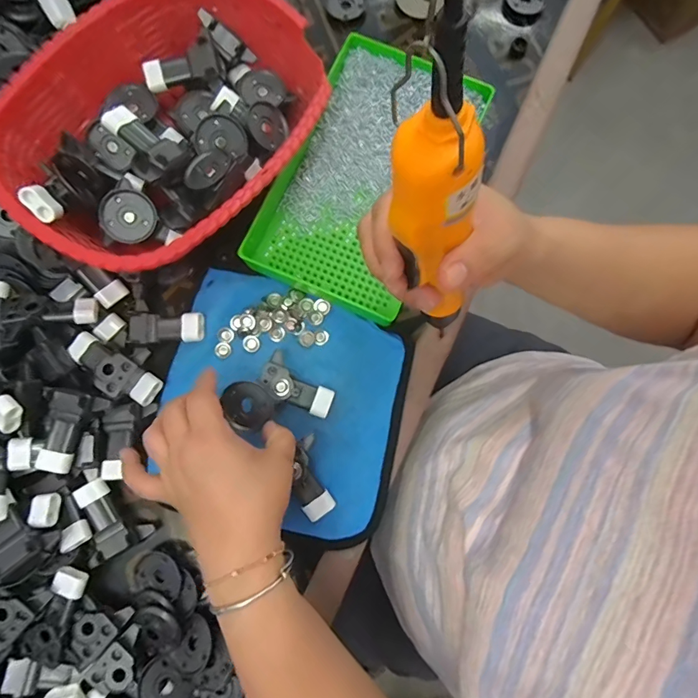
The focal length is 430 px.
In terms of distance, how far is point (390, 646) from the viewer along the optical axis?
0.496 metres

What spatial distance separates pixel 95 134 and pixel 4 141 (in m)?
0.068

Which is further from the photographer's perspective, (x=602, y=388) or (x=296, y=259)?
(x=296, y=259)

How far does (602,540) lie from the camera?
21.6 cm

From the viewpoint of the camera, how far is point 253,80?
399mm

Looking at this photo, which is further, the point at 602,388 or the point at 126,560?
the point at 126,560

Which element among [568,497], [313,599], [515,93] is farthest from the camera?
[515,93]

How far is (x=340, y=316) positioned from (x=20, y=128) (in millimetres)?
289

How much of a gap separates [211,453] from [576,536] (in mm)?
216

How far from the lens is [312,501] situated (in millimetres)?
359

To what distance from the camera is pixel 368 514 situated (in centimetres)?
36.1

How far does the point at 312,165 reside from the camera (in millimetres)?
406

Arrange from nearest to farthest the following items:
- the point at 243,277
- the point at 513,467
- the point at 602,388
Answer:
the point at 602,388
the point at 513,467
the point at 243,277

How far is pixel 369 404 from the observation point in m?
0.381

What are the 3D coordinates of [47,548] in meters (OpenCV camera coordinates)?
(-0.232, 0.153, 0.330)

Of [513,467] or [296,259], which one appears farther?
[296,259]

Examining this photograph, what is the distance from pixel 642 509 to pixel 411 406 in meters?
0.199

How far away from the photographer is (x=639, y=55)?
51.40 inches

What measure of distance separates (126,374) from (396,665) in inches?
17.34

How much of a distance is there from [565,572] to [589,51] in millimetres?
1599

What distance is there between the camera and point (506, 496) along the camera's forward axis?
0.307 m

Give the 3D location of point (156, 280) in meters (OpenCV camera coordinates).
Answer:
(-0.182, -0.065, 0.406)

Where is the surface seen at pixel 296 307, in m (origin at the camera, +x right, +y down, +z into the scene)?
(-0.048, -0.038, 0.395)
